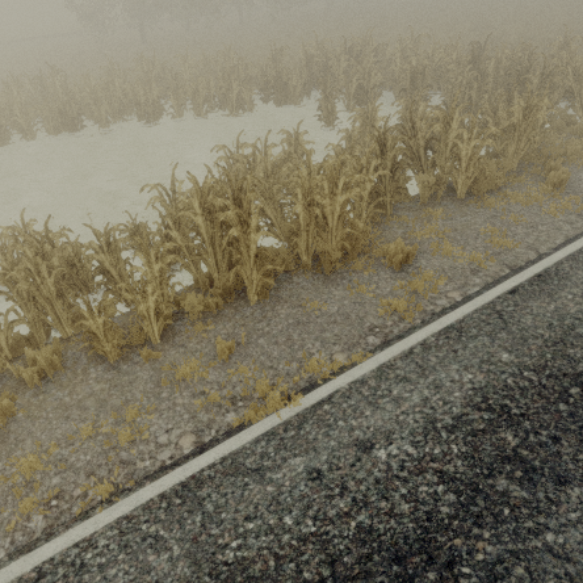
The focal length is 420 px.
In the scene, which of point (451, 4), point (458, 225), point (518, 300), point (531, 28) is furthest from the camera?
point (451, 4)

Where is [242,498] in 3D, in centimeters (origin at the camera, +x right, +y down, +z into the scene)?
(-51, 208, 411)

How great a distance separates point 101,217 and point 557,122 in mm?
13354

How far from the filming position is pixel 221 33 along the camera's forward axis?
3466cm

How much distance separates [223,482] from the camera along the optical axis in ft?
13.9

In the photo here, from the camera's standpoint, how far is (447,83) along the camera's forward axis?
17.0m

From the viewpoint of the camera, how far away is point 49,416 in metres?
5.07

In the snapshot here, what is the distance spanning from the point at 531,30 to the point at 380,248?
23279mm

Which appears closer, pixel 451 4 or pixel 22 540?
pixel 22 540

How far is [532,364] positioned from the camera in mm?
5553

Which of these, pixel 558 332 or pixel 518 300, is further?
pixel 518 300

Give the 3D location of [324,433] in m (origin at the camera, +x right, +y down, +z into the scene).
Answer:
(0.35, 1.61, 4.74)

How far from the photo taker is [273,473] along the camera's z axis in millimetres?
4335

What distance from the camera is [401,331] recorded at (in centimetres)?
632

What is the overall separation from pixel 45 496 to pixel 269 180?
7268mm

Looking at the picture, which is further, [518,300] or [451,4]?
[451,4]

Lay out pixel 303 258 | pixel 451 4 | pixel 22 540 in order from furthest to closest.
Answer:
1. pixel 451 4
2. pixel 303 258
3. pixel 22 540

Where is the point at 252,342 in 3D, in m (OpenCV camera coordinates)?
(-0.61, 0.76, 6.19)

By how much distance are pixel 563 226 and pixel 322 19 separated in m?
33.1

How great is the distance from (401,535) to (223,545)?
1608 millimetres

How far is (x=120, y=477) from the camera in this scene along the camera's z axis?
4.42 meters
